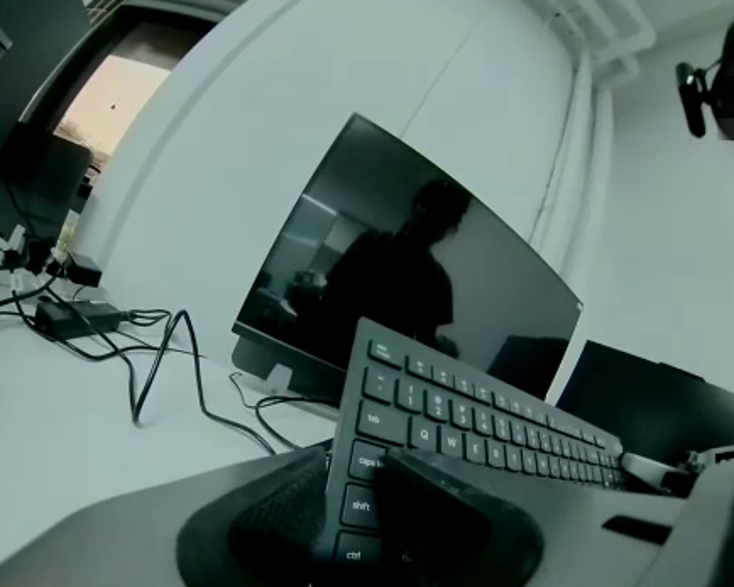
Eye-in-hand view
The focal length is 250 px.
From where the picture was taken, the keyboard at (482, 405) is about 5.1 inches away.
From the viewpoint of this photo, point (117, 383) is 8.3 inches away.
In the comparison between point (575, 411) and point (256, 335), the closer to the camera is point (256, 335).
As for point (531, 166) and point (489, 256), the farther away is point (531, 166).
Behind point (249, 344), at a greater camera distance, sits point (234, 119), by 3.5 inches.
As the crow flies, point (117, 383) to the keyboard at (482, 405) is 14.6 inches.
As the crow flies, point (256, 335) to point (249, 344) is 4.3 inches.
